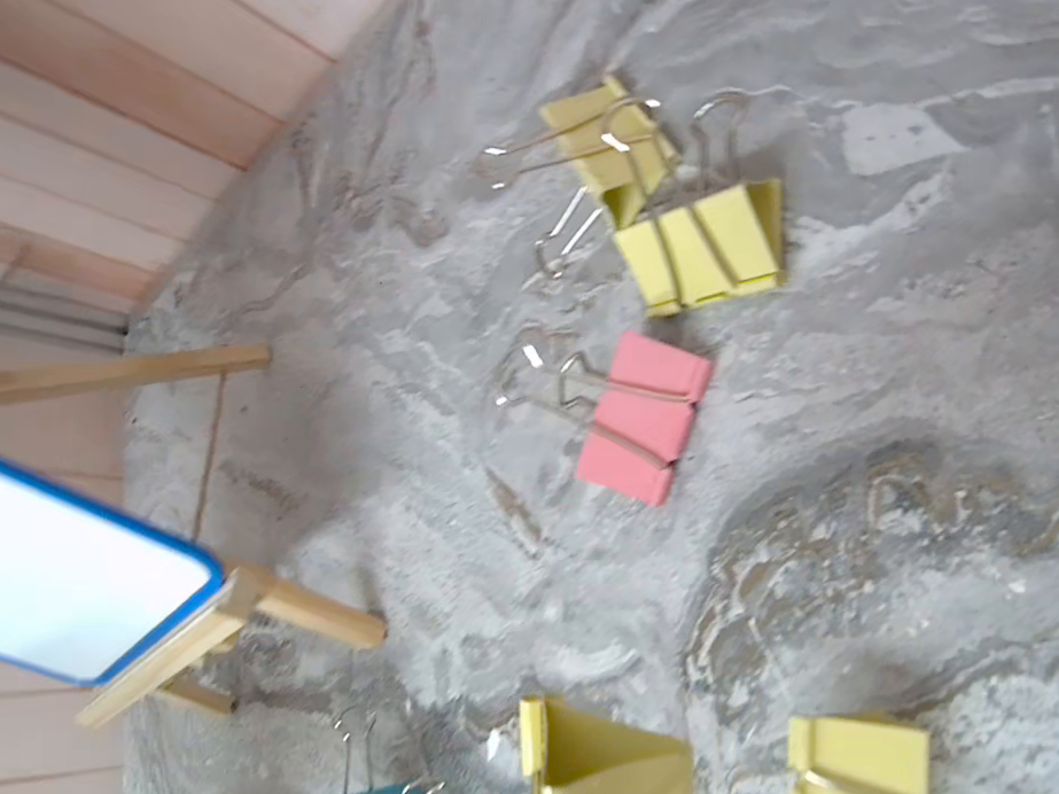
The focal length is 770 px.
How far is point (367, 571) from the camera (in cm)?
41.2
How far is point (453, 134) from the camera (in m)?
0.385
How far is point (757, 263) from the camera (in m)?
0.246
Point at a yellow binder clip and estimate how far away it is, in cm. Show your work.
Position in the image: (705, 250)
Endpoints: (616, 242), (772, 180)
Size in the image = sqrt((772 - 616)^2 + (242 - 180)^2) = 168 px
Real size ≈ 5.4 cm
Depth = focal length * real size / size in the image = 770 * 5.4 / 168 = 24.8 cm
